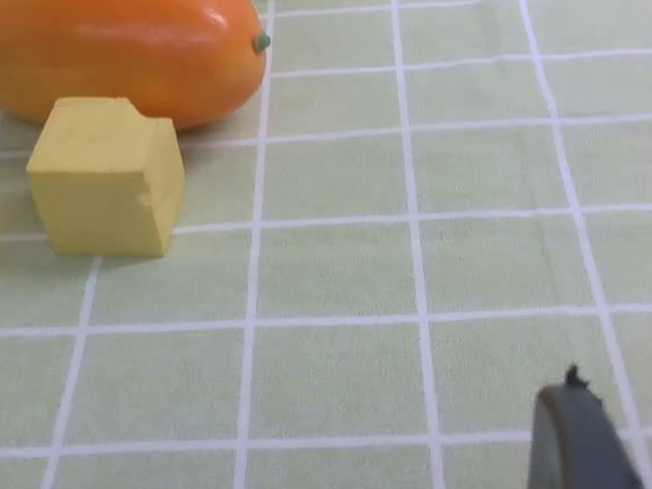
Please report the distance between the lens and pixel (479, 420).
Answer: 26.6 cm
Estimate the distance between the camera and pixel (185, 22).
Answer: 31.6 cm
How far does pixel (142, 247) lie from the point of view of this shot?
Answer: 31.1 cm
I'm trying to figure out if pixel (439, 357) or pixel (473, 175) is closer to the camera. Which?
Answer: pixel (439, 357)
